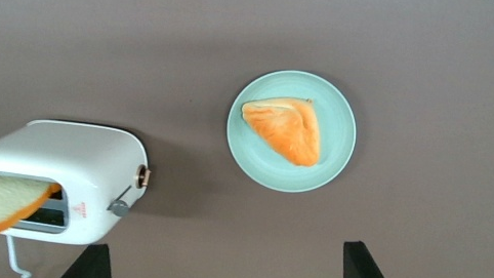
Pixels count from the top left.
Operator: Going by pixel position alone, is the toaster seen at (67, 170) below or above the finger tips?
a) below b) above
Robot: b)
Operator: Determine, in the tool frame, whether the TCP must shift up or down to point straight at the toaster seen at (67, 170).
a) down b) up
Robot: a)
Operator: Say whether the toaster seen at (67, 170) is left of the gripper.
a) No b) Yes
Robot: b)
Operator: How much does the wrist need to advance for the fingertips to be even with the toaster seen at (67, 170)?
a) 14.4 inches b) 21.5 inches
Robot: a)
